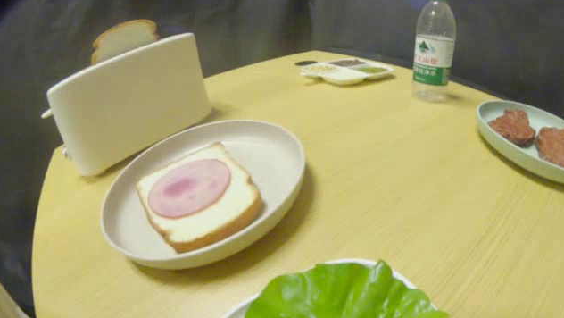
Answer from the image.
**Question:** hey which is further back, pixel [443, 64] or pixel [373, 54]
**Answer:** pixel [373, 54]

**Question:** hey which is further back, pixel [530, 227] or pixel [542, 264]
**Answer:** pixel [530, 227]

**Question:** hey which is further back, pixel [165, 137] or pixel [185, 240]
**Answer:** pixel [165, 137]

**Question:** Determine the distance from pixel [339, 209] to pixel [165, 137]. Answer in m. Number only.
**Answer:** 0.288

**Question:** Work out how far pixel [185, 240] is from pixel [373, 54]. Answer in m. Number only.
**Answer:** 0.807

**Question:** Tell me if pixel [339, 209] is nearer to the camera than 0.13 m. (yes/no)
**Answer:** no

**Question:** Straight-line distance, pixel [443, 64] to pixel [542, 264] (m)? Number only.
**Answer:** 0.356

